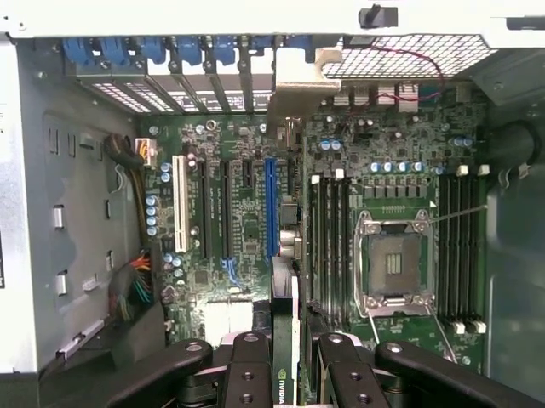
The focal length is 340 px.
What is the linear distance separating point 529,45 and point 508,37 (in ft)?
0.040

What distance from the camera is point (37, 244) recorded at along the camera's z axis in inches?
6.71

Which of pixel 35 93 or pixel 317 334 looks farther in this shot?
pixel 35 93

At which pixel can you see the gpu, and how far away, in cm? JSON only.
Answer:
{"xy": [286, 309], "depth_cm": 12.6}

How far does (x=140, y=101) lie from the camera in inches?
10.09

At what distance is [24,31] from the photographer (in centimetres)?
15.3

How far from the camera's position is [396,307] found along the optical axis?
31.3cm

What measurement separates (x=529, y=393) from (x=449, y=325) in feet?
0.237

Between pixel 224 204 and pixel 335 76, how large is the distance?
0.476ft

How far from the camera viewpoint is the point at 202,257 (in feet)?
1.006

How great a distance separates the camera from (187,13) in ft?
0.508

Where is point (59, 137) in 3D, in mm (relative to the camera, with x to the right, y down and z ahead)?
(-122, -41, 191)

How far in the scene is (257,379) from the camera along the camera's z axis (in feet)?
0.268

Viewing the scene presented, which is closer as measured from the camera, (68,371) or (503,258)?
(68,371)

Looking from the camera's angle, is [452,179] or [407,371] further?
[452,179]

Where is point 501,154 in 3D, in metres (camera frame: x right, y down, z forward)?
(0.205, -0.048, 0.297)

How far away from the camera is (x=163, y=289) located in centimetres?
30.9

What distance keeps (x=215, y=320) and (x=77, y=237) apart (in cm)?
15.4
